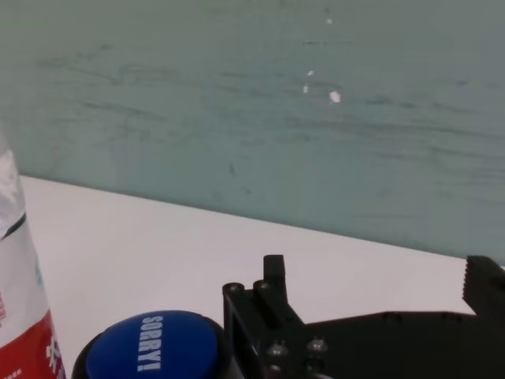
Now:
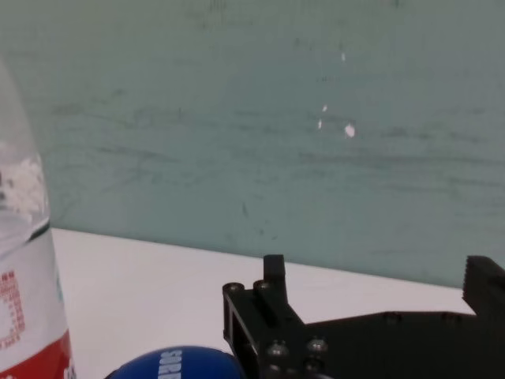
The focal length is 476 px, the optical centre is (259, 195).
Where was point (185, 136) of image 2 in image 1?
[172, 95]
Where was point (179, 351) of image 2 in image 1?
[160, 317]
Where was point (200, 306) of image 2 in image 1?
[185, 267]
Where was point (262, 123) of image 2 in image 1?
[249, 85]
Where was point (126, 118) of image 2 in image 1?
[113, 73]
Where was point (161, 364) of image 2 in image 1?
[141, 332]
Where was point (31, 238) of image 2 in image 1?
[8, 234]
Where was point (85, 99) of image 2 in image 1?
[71, 52]
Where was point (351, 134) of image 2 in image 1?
[336, 100]
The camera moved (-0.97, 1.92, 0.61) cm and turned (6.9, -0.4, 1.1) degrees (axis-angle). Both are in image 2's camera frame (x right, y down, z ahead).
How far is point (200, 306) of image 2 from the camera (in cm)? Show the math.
In image 1: (185, 267)
Lens distortion: small
Without the rotation = (185, 267) rotated by (-6.9, 0.4, -1.1) degrees = (188, 328)
Shift in y = 328 − 306 = 22 px
Pixels from centre = 328 − 195 = 133 px
Depth = (focal length × move down − pixels from centre × move ahead) ÷ shift = (476 × 1.92 − 133 × 0.61) ÷ 22 = (913.92 − 81.13) ÷ 22 = 832.79 ÷ 22 = 37.9 cm
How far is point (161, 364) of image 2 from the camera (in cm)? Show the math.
In image 1: (141, 332)
Lens distortion: small
Without the rotation = (141, 332) rotated by (-6.9, 0.4, -1.1) degrees = (143, 399)
Shift in y = 399 − 364 = 35 px
Pixels from centre = 399 − 195 = 204 px
Depth = (focal length × move down − pixels from centre × move ahead) ÷ shift = (476 × 1.92 − 204 × 0.61) ÷ 35 = (913.92 − 124.44) ÷ 35 = 789.48 ÷ 35 = 22.6 cm
